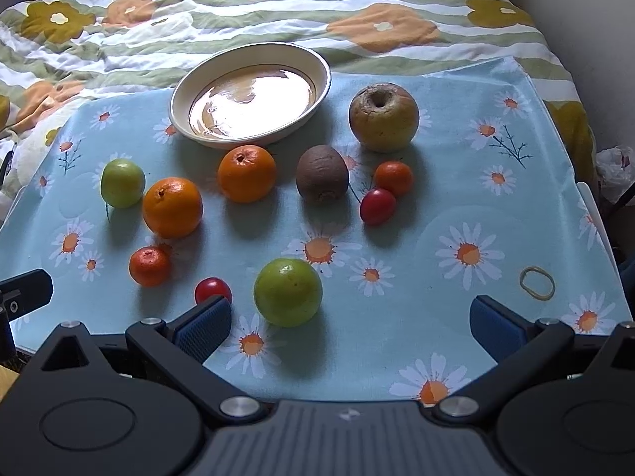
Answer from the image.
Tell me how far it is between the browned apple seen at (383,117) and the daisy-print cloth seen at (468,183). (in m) 0.111 m
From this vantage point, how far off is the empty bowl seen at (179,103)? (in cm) 41.7 cm
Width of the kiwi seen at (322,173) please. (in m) 0.049 m
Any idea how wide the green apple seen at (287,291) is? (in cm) 5.2 cm
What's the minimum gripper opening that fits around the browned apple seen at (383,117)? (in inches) 2.8 in
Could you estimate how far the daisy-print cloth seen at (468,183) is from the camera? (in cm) 37.0 cm
